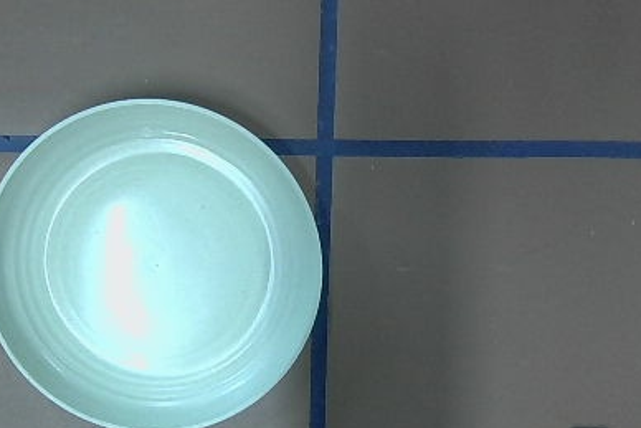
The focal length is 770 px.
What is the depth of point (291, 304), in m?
0.457
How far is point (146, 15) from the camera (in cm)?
44.2
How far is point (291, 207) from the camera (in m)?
0.444
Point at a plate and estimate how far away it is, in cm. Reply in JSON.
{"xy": [152, 265], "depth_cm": 46.4}
